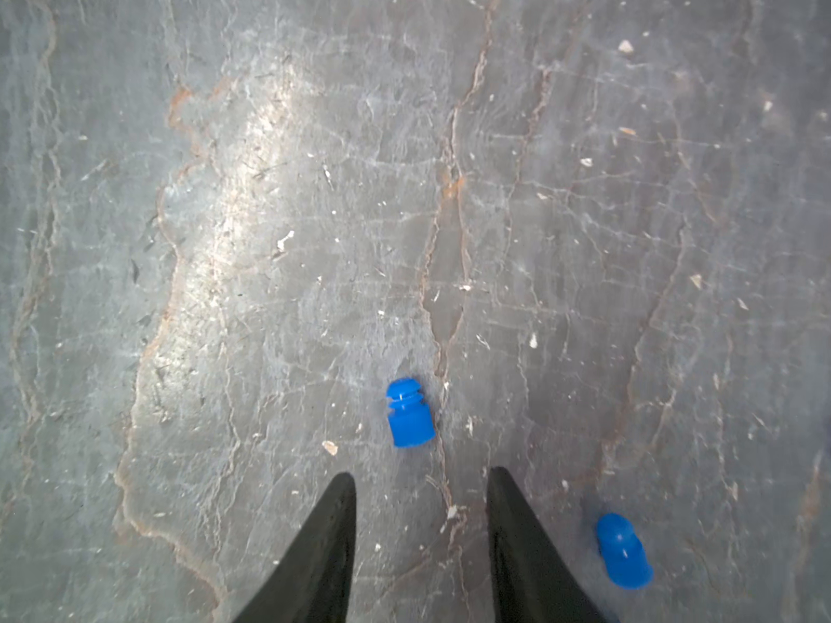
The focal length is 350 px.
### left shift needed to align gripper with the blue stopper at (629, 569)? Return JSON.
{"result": false}

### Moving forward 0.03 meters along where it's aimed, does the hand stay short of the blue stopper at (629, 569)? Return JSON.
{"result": false}

